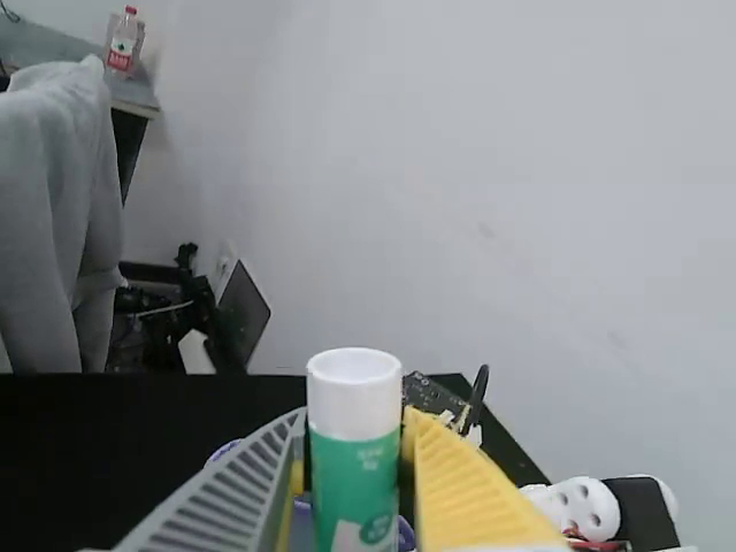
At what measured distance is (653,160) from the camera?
0.629m

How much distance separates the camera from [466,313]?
839mm

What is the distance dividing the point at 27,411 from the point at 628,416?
0.665 m

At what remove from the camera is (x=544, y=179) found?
73.4 centimetres

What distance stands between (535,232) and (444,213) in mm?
170

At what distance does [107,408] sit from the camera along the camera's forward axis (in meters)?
0.512

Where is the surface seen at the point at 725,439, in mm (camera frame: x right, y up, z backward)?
(410, -188, -579)

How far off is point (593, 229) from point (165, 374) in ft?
1.823

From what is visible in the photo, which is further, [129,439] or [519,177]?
[519,177]

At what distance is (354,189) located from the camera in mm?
1054

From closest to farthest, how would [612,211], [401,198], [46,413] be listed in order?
1. [46,413]
2. [612,211]
3. [401,198]

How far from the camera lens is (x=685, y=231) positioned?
0.605 metres

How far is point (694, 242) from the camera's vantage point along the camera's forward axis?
600 millimetres

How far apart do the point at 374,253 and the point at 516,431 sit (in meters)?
0.413

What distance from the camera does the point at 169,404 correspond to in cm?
54.9

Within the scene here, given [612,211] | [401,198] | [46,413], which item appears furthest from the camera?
[401,198]

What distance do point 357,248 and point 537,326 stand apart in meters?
0.418

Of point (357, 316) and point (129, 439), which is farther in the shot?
point (357, 316)

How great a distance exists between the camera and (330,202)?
1.122 metres

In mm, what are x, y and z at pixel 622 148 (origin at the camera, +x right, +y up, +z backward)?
(333, 151, -655)

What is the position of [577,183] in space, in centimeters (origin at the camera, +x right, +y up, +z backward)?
(29.6, 11.6, -69.8)

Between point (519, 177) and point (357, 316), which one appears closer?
point (519, 177)

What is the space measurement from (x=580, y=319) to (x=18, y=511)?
25.34 inches
